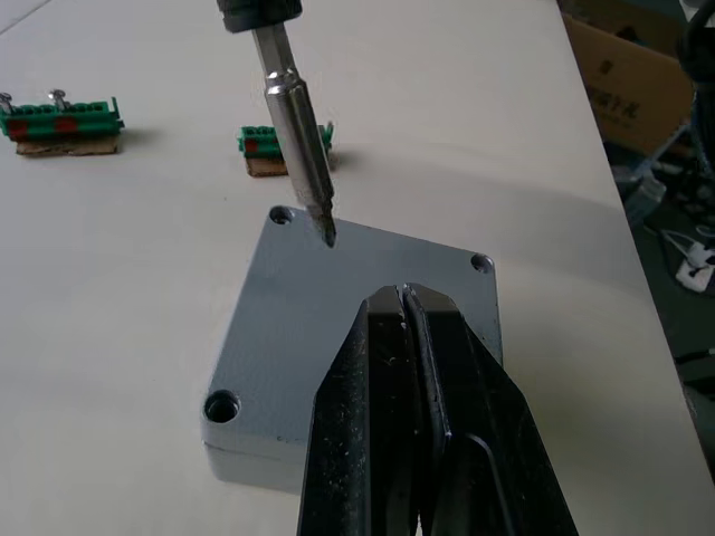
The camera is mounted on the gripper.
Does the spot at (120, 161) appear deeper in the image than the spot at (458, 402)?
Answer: yes
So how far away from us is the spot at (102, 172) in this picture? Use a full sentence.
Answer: The depth of the spot at (102, 172) is 0.209 m.
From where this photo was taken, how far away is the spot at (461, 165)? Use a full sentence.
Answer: In camera coordinates, the spot at (461, 165) has a depth of 0.281 m.
